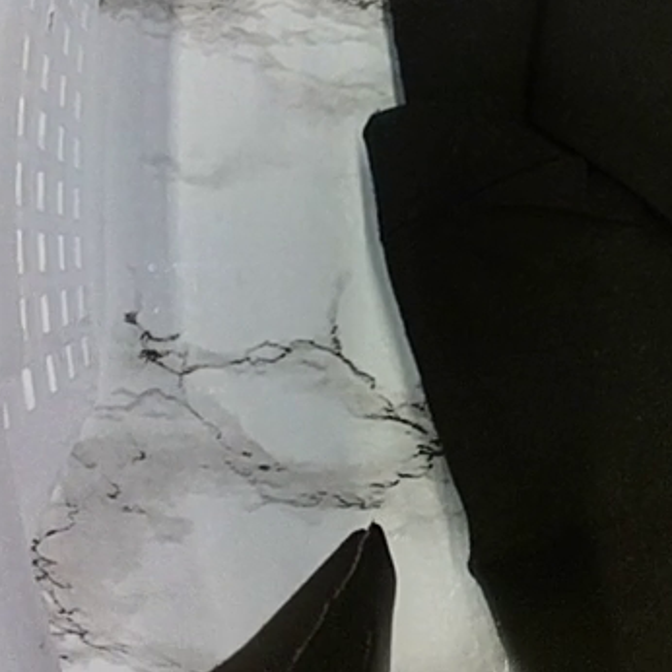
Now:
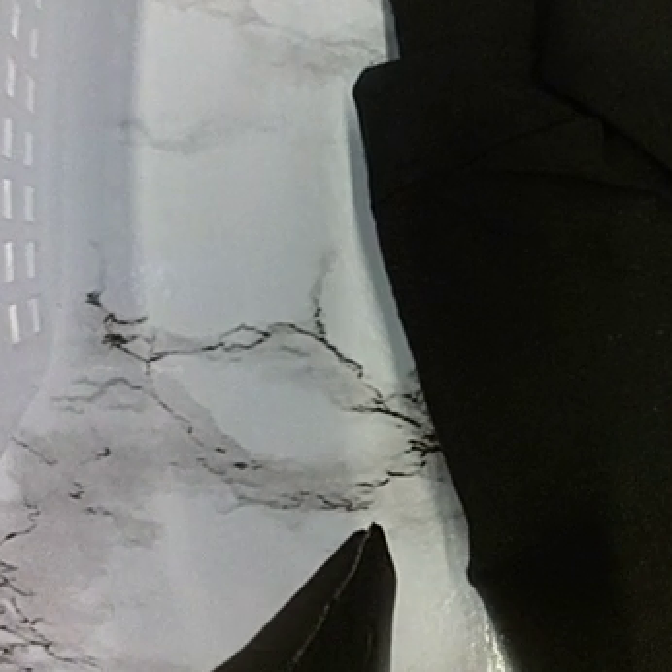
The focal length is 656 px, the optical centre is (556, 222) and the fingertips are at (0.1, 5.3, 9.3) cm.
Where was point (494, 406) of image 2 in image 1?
[489, 415]
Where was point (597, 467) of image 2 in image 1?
[585, 471]
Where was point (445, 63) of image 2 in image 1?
[445, 107]
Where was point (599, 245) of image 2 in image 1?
[583, 271]
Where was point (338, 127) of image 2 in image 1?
[352, 163]
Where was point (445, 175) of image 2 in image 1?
[445, 210]
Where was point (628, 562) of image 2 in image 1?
[615, 558]
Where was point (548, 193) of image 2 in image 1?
[537, 225]
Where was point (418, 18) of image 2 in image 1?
[421, 65]
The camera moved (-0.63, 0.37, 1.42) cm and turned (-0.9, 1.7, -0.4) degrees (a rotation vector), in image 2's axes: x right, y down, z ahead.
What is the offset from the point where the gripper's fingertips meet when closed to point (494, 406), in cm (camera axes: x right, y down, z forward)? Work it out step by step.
Same point in image 1: (489, 415)
Lens distortion: small
Without the rotation = (489, 415) rotated by (0.9, -1.7, 0.4) degrees = (468, 404)
Disparity in x = 468 - 494 = -26 px
Pixels from centre = 468 - 556 = -88 px
Depth = (focal length · move right - pixels from centre · move ahead) / disparity = (656 · (-0.63) - (-88) · 1.42) / (-26) = (-413.28 - (-124.96)) / (-26) = -288.32 / (-26) = 11.1 cm
Right of the camera = (x - centre x) · depth / focal length = (494 - 556) · 11.1 / 656 = -1.0 cm
Down from the camera = (y - centre y) · depth / focal length = (406 - 222) · 11.1 / 656 = 3.1 cm
From the fingertips = (right, down, depth) - fingertips = (-1.0, 3.1, 11.1) - (0.1, 5.3, 9.3) = (-1.1, -2.2, 1.8) cm
Between the fingers? no
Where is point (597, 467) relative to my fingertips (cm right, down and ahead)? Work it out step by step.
Same point in image 1: (585, 471)
Lens distortion: small
Without the rotation = (585, 471) rotated by (0.9, -1.7, 0.4) degrees = (564, 459)
Disparity in x = 564 - 597 = -33 px
Pixels from centre = 564 - 556 = 8 px
Depth = (focal length · move right - pixels from centre · move ahead) / disparity = (656 · (-0.63) - 8 · 1.42) / (-33) = (-413.28 - 11.36) / (-33) = -424.64 / (-33) = 12.9 cm
Right of the camera ≈ 0.8 cm
Down from the camera ≈ 5.0 cm
From the fingertips = (right, down, depth) - fingertips = (0.8, 5.0, 12.9) - (0.1, 5.3, 9.3) = (0.7, -0.3, 3.6) cm
Between the fingers? no
